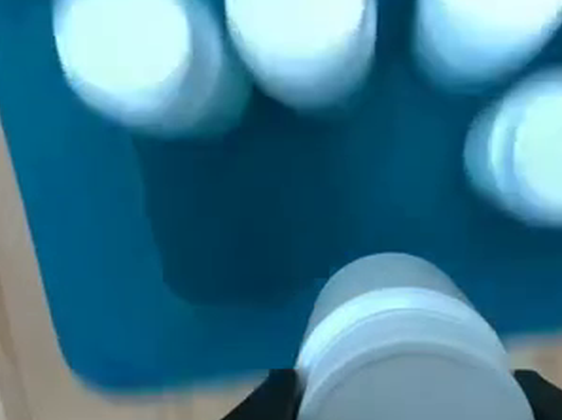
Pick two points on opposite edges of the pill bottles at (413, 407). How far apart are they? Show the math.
Real span ≈ 3.3 cm
Opposite edges: (300, 404), (531, 411)
Span in pixels = √((531 − 300)² + (411 − 404)²) = 231 px
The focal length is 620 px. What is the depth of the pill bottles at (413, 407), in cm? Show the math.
Depth = focal length × real span / span in pixels = 620 × 3.3 / 231 = 8.9 cm
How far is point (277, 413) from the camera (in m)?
0.086
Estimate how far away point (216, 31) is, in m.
0.171
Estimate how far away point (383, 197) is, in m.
0.233
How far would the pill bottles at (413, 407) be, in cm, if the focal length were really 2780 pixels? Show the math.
Depth = focal length × real span / span in pixels = 2780 × 3.3 / 231 = 39.7 cm
